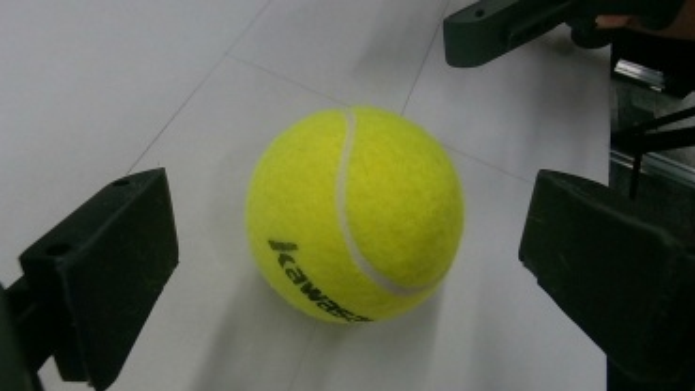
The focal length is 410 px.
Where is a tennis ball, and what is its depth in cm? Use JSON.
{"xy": [354, 203], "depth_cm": 9.9}
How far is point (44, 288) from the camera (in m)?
0.062
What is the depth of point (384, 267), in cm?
10.2
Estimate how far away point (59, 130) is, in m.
0.165
